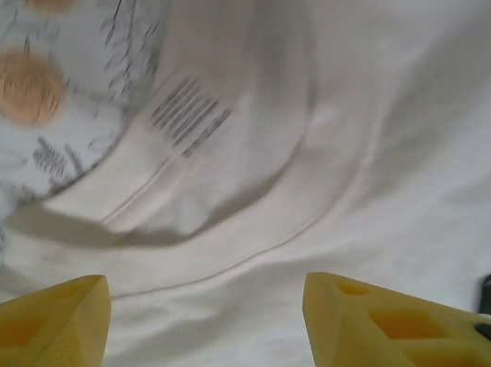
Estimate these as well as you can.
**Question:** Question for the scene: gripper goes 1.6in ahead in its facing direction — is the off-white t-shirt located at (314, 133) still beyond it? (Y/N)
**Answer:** Y

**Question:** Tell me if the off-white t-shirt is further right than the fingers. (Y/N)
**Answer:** Y

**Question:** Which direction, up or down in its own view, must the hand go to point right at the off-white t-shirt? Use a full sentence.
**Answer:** To face the off-white t-shirt head-on, the arm should shift in its camera frame up.

